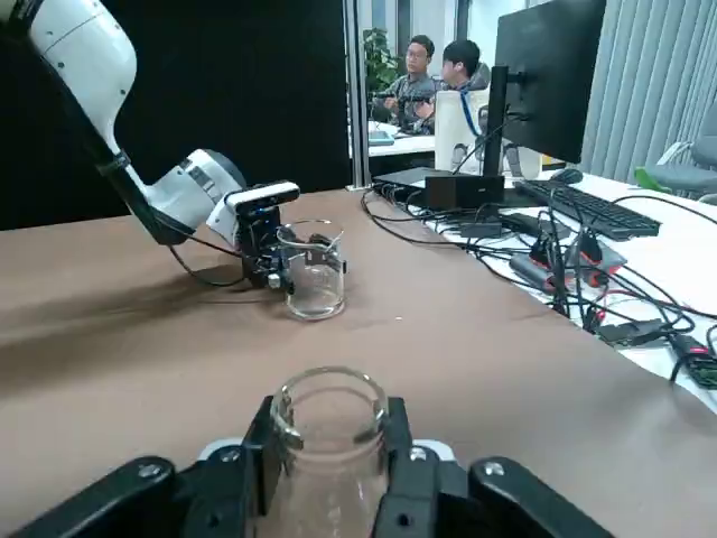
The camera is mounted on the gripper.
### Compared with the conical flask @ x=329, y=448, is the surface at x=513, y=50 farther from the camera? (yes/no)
yes

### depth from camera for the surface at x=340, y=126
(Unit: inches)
50.2 inches

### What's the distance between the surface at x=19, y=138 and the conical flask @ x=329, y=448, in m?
1.257 metres

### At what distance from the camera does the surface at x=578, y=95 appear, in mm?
873 millimetres

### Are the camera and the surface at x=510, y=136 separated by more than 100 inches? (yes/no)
no

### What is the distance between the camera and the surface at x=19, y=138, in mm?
1026 millimetres

